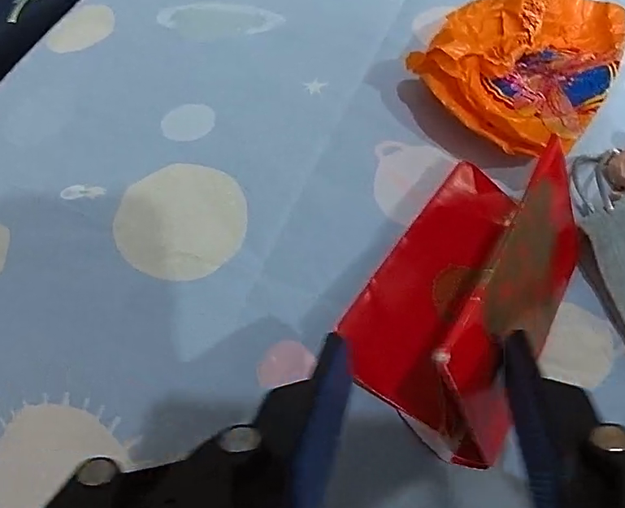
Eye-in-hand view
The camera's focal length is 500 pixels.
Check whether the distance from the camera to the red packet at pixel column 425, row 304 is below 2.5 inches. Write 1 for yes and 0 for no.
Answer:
0
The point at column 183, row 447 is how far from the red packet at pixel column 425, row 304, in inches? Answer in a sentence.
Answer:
Between the red packet at pixel column 425, row 304 and the point at column 183, row 447, the distance is 3.4 inches.
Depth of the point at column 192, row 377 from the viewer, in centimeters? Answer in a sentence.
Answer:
The z-distance from the camera to the point at column 192, row 377 is 15.3 centimeters.
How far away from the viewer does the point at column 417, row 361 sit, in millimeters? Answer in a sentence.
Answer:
Looking through the camera, the point at column 417, row 361 is about 133 millimeters away.
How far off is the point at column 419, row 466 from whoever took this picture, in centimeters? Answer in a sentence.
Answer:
The camera sees the point at column 419, row 466 at a depth of 13.7 centimeters.
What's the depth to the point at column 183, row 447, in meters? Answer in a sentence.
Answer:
From the viewpoint of this photo, the point at column 183, row 447 is 0.142 meters away.
